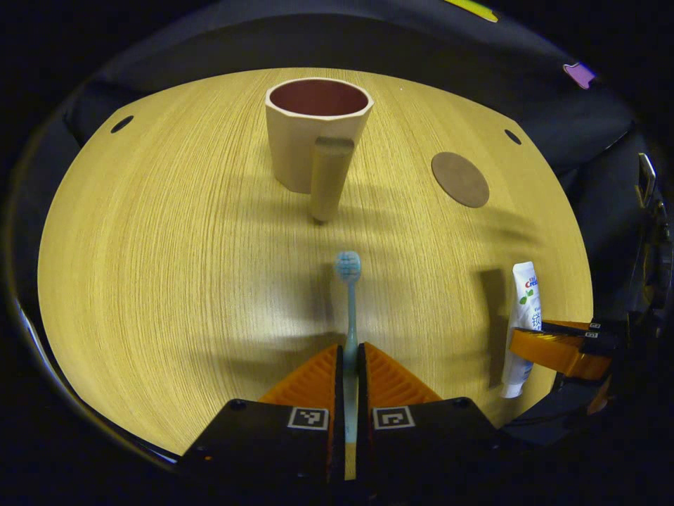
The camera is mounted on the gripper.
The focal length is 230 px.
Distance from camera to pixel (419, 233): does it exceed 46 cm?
no
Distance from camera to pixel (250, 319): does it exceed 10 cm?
yes
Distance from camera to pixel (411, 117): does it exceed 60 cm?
no
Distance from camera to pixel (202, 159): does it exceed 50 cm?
no
